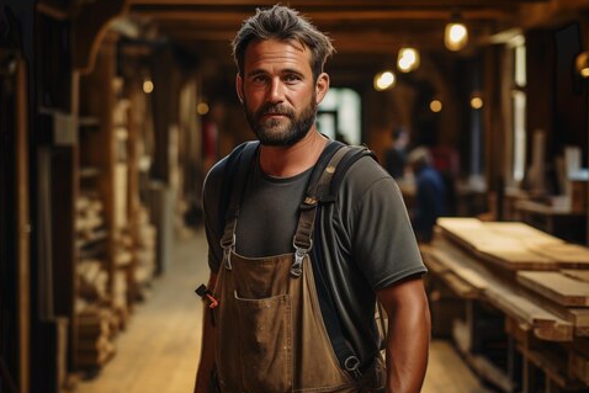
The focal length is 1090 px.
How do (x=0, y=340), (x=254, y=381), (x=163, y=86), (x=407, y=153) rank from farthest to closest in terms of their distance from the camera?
(x=407, y=153) → (x=163, y=86) → (x=0, y=340) → (x=254, y=381)

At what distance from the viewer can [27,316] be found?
7.14m

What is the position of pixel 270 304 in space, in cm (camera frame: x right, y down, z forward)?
(-6, 28, 283)

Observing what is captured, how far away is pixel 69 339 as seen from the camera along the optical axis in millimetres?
8142

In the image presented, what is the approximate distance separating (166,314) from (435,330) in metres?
2.90

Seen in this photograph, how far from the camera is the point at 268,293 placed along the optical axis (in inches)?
113

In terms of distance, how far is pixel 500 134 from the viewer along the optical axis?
12949 mm

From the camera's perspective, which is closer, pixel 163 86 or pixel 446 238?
pixel 446 238

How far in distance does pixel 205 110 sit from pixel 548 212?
13.8 meters

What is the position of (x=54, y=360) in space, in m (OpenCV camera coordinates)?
(-1.66, 1.13, 7.49)

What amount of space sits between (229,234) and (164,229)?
37.0 ft

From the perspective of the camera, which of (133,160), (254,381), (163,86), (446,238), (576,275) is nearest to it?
(254,381)

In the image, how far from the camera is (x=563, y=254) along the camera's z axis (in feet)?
21.2

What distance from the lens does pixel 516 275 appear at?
618 cm

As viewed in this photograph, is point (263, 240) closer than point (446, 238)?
Yes

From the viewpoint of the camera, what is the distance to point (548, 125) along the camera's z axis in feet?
38.5

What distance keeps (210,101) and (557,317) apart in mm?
21197

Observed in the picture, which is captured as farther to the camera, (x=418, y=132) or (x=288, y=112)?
(x=418, y=132)

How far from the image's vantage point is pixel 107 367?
8.66 metres

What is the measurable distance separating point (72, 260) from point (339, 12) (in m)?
3.72

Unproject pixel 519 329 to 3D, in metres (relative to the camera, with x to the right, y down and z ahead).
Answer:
(1.31, 0.78, 6.32)

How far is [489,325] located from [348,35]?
671cm

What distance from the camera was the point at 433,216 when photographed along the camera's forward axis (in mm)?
12522
